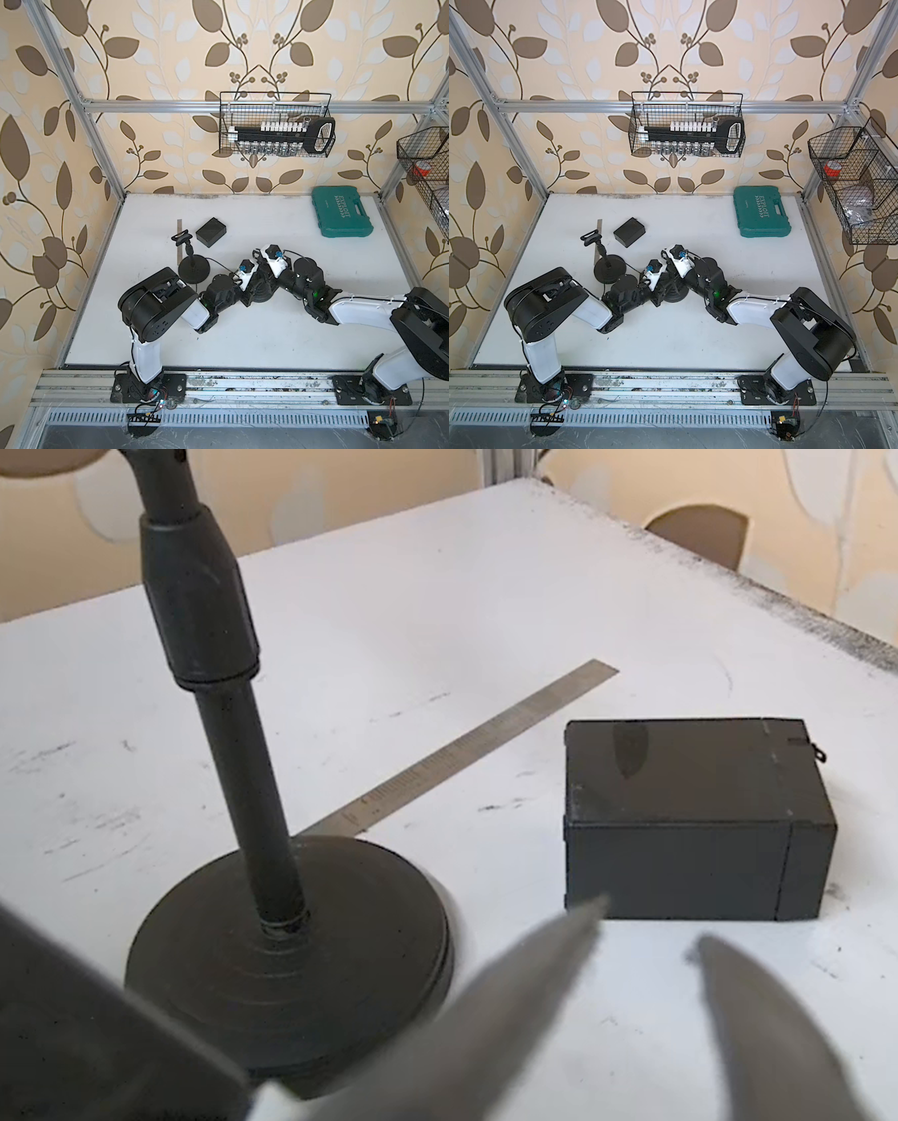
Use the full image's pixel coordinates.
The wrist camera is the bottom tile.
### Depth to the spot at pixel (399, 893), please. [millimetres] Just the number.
349

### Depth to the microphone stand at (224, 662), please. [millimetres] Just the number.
265

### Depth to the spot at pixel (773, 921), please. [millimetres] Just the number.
335

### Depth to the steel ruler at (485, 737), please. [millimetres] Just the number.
454

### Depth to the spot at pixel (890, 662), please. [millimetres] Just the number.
482

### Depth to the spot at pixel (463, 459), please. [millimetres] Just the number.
757

